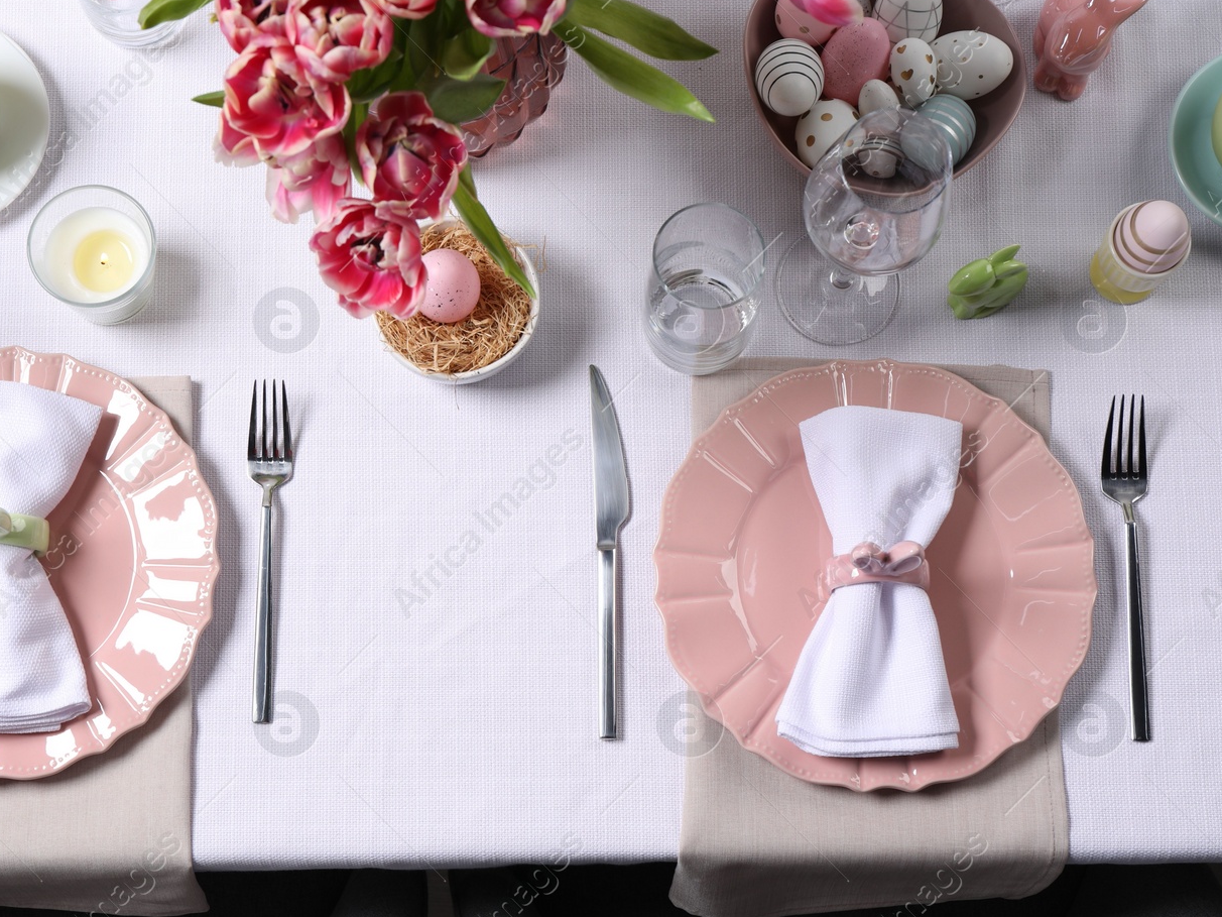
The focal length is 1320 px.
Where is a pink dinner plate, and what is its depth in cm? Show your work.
Pixel: (787, 547)
Edges: (658, 537), (1091, 601)
Span in the image = sqrt((1091 - 658)^2 + (601 - 537)^2) = 438 px
True span: about 26.7 cm
Distance from the camera = focal length * true span / span in the image = 1320 * 26.7 / 438 = 80.5 cm
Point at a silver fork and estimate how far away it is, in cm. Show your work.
Pixel: (268, 479)
Edges: (262, 724), (271, 382)
Span in the image = sqrt((271 - 262)^2 + (724 - 382)^2) = 342 px
True span: about 21.4 cm
Distance from the camera = focal length * true span / span in the image = 1320 * 21.4 / 342 = 82.6 cm
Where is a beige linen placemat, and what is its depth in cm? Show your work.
Pixel: (849, 829)
Edges: (849, 907), (951, 369)
Span in the image = sqrt((951 - 849)^2 + (907 - 369)^2) = 548 px
True span: about 32.6 cm
Distance from the camera = focal length * true span / span in the image = 1320 * 32.6 / 548 = 78.5 cm
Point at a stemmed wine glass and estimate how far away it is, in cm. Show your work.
Pixel: (865, 226)
Edges: (812, 339), (917, 114)
Span in the image = sqrt((917 - 812)^2 + (339 - 114)^2) = 248 px
True span: about 14.7 cm
Distance from the camera = focal length * true span / span in the image = 1320 * 14.7 / 248 = 78.2 cm
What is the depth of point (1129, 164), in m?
0.876
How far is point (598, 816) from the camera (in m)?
0.792
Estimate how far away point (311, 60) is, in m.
0.557
